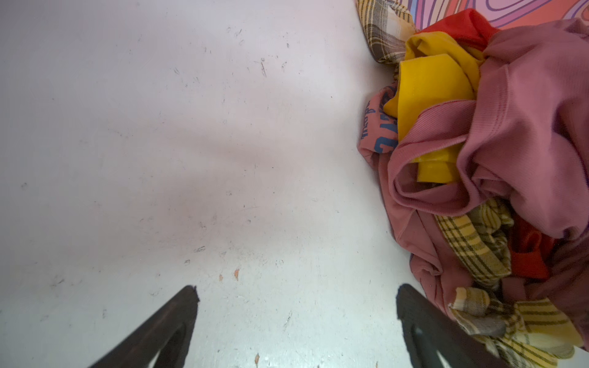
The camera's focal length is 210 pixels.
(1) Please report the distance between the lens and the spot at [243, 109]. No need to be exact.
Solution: 214 mm.
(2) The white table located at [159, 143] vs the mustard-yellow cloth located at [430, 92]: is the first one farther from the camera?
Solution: Nope.
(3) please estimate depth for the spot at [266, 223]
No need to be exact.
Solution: 193 mm.
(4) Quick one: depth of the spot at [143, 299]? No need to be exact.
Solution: 144 mm.
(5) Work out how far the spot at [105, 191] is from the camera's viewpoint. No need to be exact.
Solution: 151 mm.
